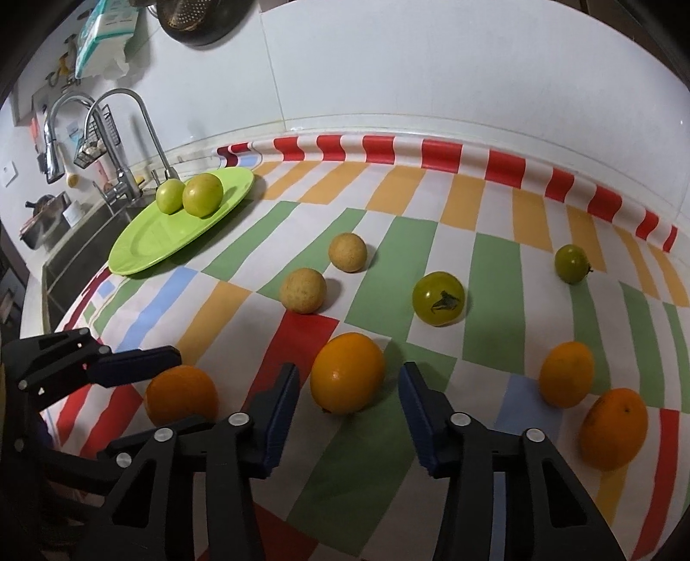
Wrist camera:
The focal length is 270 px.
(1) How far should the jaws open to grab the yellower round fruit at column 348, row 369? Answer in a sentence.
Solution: I'd put it at 3.0 cm.
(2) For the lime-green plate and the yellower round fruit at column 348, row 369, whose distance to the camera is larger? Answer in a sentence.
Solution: The lime-green plate is farther.
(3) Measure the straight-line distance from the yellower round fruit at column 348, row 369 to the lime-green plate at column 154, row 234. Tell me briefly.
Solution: Just about 32.3 cm.
